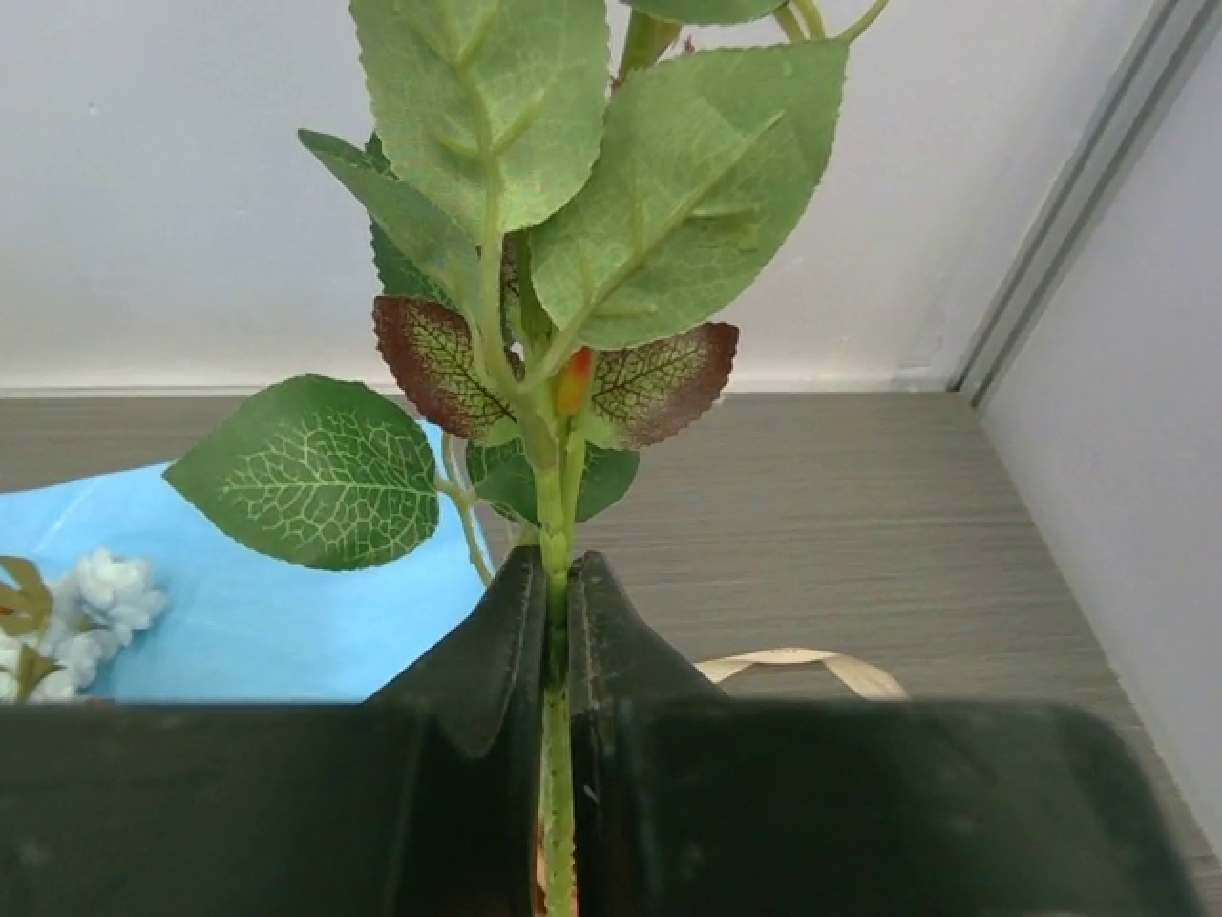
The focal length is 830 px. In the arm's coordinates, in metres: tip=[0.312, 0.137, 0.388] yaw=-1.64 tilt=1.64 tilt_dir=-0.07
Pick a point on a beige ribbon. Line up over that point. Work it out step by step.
Beige ribbon: at (791, 658)
Where the gripper would land: (553, 569)
Offset right in the picture ≈ 0.161 m
Offset up in the picture ≈ 0.201 m, ignoring height (the point only appears below the landing spot because of the viewpoint)
Picture right, in the arm's axes = (cos(yaw), sin(yaw)) = (cos(-1.64), sin(-1.64)) = (-0.069, -0.998)
Picture up, in the arm's axes = (-sin(yaw), cos(yaw)) = (0.998, -0.069)
Move = offset right × picture right + offset up × picture up = 0.161 × (-0.069, -0.998) + 0.201 × (0.998, -0.069) = (0.189, -0.175) m
Target = tip + move = (0.312, 0.137) + (0.189, -0.175) = (0.501, -0.038) m
Length of the move = √(0.189² + (-0.175)²) = 0.258 m
Lined up before moving (within 0.02 m)? 0.258 ≥ 0.02, so no
